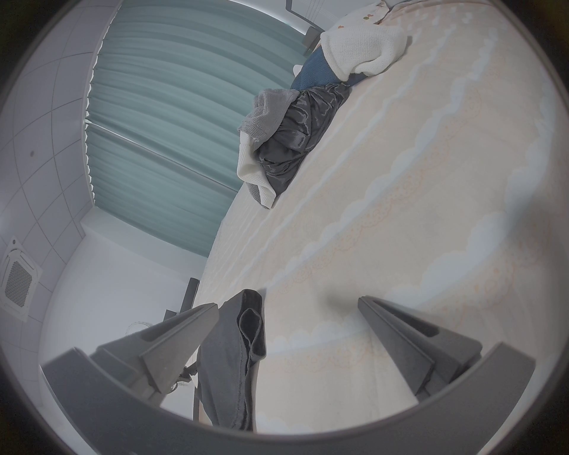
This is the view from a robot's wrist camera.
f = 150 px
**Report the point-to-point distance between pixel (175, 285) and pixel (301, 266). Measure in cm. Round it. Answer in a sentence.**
It comes to 287 cm.

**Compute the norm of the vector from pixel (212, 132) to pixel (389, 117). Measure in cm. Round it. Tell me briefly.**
About 166 cm.

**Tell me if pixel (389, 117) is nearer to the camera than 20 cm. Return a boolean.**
true

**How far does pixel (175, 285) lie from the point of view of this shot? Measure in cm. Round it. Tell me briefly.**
215 cm or so.

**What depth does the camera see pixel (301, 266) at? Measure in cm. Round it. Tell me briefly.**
Maybe 15 cm.

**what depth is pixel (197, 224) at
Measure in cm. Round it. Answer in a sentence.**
I'd estimate 210 cm.

